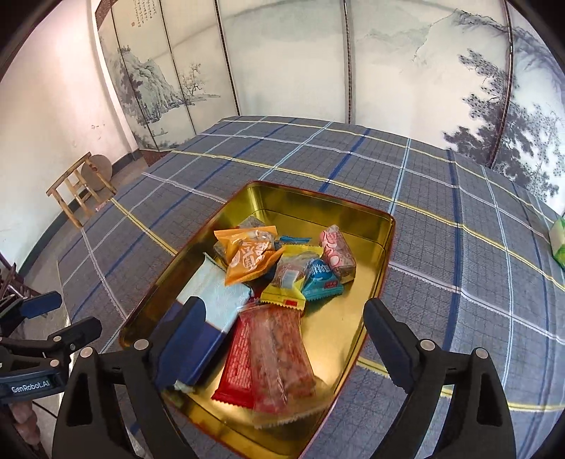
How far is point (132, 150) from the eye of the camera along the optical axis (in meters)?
2.300

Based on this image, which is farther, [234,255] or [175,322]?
[234,255]

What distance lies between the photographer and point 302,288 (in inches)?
6.71

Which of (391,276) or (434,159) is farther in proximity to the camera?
(434,159)

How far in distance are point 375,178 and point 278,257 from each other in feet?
0.753

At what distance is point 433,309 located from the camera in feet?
0.567

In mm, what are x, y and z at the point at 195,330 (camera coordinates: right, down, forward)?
(-42, 43, 90)

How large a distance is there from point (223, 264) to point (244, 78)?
32.62 inches

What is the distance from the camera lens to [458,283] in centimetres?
18.2

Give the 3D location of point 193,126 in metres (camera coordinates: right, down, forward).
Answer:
(-0.565, -0.709, 1.153)

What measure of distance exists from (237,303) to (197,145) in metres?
0.493

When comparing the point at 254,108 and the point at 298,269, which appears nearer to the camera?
the point at 298,269

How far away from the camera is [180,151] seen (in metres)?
0.509

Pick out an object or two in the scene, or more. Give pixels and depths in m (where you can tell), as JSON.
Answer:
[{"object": "long clear packet", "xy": [279, 357]}, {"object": "green packet", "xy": [558, 244]}, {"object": "blue-and-white pack", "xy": [212, 307], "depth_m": 0.172}, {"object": "yellow-edged clear packet", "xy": [290, 279]}, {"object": "gold tin", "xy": [383, 247]}, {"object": "pink packet", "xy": [337, 252], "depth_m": 0.193}]

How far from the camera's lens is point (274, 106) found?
0.735 metres

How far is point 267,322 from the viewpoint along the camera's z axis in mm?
159

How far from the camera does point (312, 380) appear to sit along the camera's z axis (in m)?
0.120

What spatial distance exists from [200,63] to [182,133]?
1.921ft
